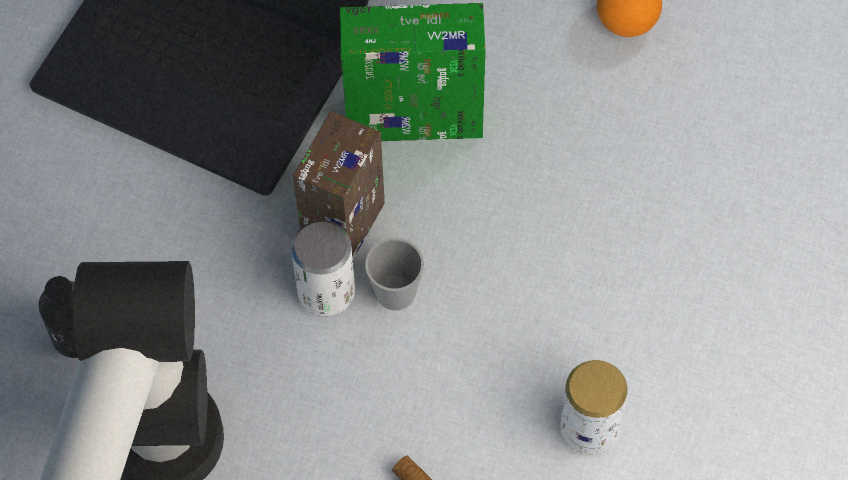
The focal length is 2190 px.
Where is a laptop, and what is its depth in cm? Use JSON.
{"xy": [202, 77], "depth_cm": 262.3}
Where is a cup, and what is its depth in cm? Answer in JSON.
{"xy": [395, 272], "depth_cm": 251.2}
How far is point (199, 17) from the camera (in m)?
2.659
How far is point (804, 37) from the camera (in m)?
2.654
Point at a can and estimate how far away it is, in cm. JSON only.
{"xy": [323, 268], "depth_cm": 239.1}
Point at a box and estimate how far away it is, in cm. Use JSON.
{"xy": [415, 69], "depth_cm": 244.7}
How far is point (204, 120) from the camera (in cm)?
259.8
